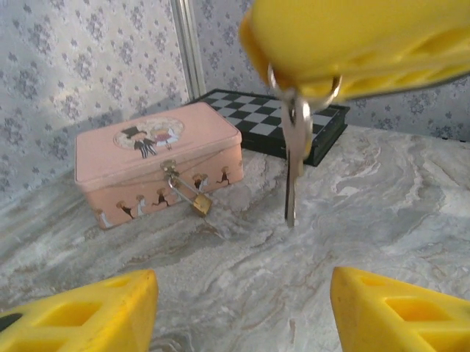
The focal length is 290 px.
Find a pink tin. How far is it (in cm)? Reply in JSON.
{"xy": [158, 165], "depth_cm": 40.5}
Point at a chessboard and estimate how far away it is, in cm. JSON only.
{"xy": [269, 121], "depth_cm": 57.5}
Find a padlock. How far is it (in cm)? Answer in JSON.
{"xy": [200, 203], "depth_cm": 42.2}
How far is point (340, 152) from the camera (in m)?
0.535
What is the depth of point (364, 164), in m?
0.495
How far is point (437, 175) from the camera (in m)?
0.452
